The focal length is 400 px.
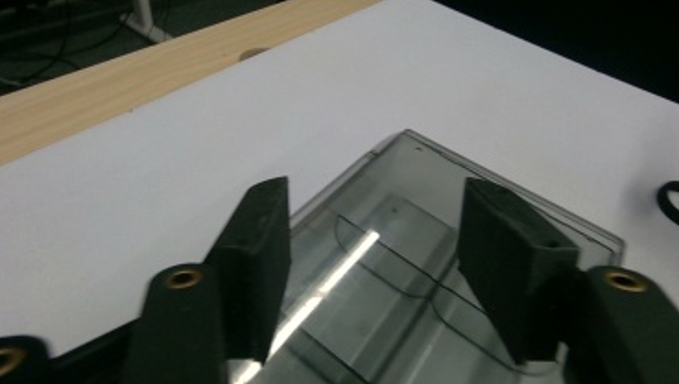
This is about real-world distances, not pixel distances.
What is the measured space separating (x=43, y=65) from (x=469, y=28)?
149.1cm

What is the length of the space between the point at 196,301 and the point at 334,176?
207 millimetres

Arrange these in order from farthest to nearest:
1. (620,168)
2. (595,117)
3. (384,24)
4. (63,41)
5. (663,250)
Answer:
(63,41)
(384,24)
(595,117)
(620,168)
(663,250)

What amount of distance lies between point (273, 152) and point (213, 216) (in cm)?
6.6

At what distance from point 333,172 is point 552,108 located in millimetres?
238

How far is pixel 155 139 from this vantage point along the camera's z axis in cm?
26.4

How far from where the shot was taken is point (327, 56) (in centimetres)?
37.1

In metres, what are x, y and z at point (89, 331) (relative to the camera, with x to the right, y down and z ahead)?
(-0.110, 0.061, 0.177)

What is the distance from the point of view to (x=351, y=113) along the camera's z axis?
31.6cm

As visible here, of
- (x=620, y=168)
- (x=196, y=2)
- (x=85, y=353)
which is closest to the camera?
(x=85, y=353)

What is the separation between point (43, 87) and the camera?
1.023ft

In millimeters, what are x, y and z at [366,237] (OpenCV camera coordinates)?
(16, 26, 236)

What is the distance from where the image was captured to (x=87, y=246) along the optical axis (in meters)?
0.204

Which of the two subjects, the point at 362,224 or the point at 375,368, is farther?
the point at 362,224

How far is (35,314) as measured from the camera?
0.178m

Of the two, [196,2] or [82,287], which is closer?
[82,287]

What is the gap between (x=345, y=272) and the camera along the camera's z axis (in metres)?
0.218

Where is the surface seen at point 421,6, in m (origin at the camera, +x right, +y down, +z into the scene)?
(0.102, -0.230, 0.490)

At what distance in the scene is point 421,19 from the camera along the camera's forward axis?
461 millimetres

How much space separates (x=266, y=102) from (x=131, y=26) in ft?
5.263

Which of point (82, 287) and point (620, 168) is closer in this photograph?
point (82, 287)

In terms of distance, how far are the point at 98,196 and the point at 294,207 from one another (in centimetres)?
11.0

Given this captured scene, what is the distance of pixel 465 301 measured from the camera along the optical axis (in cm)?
21.7
